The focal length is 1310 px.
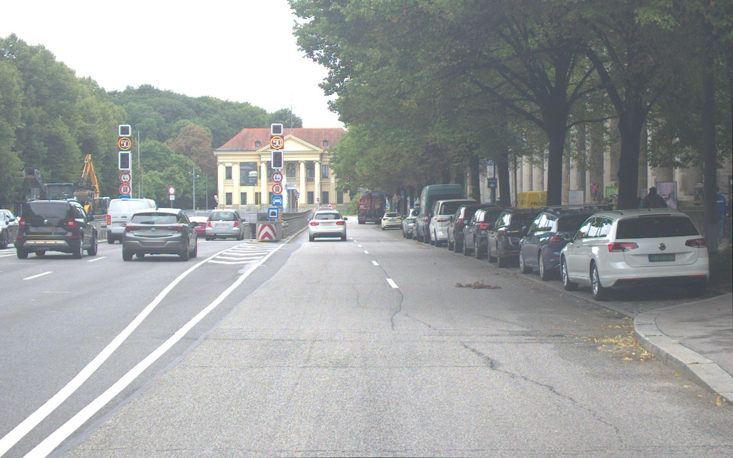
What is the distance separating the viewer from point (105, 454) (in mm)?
7966

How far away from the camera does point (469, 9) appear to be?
1806cm

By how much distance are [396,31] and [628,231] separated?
16.5 feet

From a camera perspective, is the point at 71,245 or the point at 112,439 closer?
the point at 112,439

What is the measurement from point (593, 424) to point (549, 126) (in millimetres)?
40768

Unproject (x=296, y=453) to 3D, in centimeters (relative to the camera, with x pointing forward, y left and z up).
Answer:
(795, 41, -138)

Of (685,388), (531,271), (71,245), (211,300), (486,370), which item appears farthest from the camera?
(71,245)

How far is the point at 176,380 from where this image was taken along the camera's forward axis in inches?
441

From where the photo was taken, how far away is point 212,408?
384 inches

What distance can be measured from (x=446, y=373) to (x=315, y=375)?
1.24 meters

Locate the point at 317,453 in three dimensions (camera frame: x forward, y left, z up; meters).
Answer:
(8.05, 0.28, -1.40)

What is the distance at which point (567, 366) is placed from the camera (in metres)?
12.6

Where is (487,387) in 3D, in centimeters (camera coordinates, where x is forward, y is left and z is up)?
(1091, -103, -136)

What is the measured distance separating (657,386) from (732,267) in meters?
11.6

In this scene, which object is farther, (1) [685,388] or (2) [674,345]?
(2) [674,345]

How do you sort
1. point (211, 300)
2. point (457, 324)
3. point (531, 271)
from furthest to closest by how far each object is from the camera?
point (531, 271), point (211, 300), point (457, 324)

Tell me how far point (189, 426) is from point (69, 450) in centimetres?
114

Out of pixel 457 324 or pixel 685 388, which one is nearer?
pixel 685 388

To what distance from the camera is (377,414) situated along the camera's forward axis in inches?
375

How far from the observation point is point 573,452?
26.5 ft

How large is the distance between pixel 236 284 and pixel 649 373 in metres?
13.3

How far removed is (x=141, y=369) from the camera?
11850 mm

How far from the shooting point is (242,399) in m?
10.2
